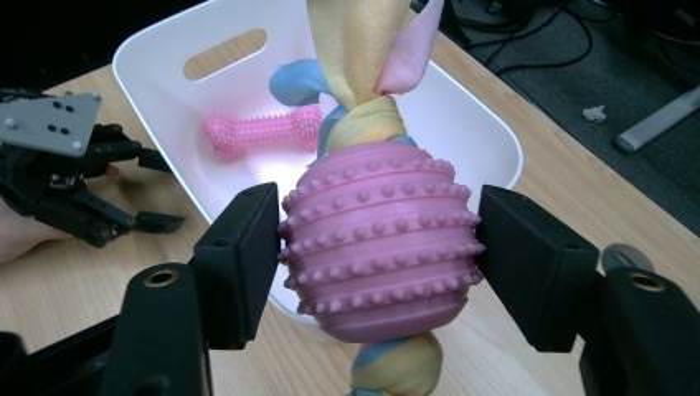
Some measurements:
the pink studded ball toy located at (380,240) distance from the spot at (504,254) (mm): 32
distance the spot at (266,358) to the spot at (624,127) (mm): 1456
the pink studded ball toy located at (380,240) depth value (mm): 77
distance the spot at (672,185) to the spot at (646,141) (mm): 162
measured depth of the spot at (88,119) (mm): 262
front-most of the spot at (624,127), the spot at (504,254): spot at (504,254)
the spot at (664,47) observed depth (mm): 1443
the spot at (266,358) depth (mm): 296
